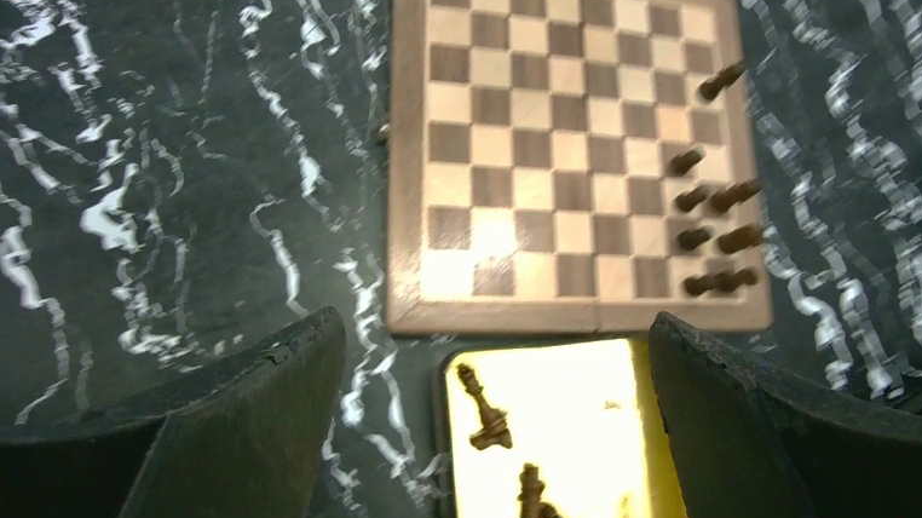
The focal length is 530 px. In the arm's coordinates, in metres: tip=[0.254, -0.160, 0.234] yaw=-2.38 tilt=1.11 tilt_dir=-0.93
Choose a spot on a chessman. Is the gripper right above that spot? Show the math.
Chessman: at (493, 436)
Going straight down, the gripper lands at: (421, 353)
Error right in the picture ≈ 0.047 m
Error up in the picture ≈ -0.053 m
Picture right, in the arm's axes = (cos(yaw), sin(yaw)) = (cos(-2.38), sin(-2.38)) = (-0.724, -0.690)
Picture up, in the arm's axes = (-sin(yaw), cos(yaw)) = (0.690, -0.724)
Move = error right · picture right + error up · picture up = 0.047 · (-0.724, -0.690) + (-0.053) · (0.690, -0.724) = (-0.071, 0.006) m
Target = tip + move = (0.254, -0.160) + (-0.071, 0.006) = (0.183, -0.154) m
Length of the move = √((-0.071)² + 0.006²) = 0.071 m
Lined up (within 0.02 m)? 0.071 ≥ 0.02, so no
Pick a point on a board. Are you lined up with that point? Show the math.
Board: at (553, 59)
Going straight down, the gripper lands at: (421, 353)
Error right in the picture ≈ 0.087 m
Error up in the picture ≈ 0.219 m
Picture right, in the arm's axes = (cos(yaw), sin(yaw)) = (cos(-2.38), sin(-2.38)) = (-0.724, -0.690)
Picture up, in the arm's axes = (-sin(yaw), cos(yaw)) = (0.690, -0.724)
Move = error right · picture right + error up · picture up = 0.087 · (-0.724, -0.690) + 0.219 · (0.690, -0.724) = (0.088, -0.219) m
Target = tip + move = (0.254, -0.160) + (0.088, -0.219) = (0.342, -0.379) m
Length of the move = √(0.088² + (-0.219)²) = 0.236 m
Lined up (within 0.02 m)? 0.236 ≥ 0.02, so no
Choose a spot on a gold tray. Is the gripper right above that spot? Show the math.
Gold tray: at (571, 392)
Going straight down, the gripper lands at: (421, 353)
Error right in the picture ≈ 0.106 m
Error up in the picture ≈ -0.026 m
Picture right, in the arm's axes = (cos(yaw), sin(yaw)) = (cos(-2.38), sin(-2.38)) = (-0.724, -0.690)
Picture up, in the arm's axes = (-sin(yaw), cos(yaw)) = (0.690, -0.724)
Move = error right · picture right + error up · picture up = 0.106 · (-0.724, -0.690) + (-0.026) · (0.690, -0.724) = (-0.095, -0.054) m
Target = tip + move = (0.254, -0.160) + (-0.095, -0.054) = (0.159, -0.214) m
Length of the move = √((-0.095)² + (-0.054)²) = 0.109 m
Lined up (within 0.02 m)? 0.109 ≥ 0.02, so no
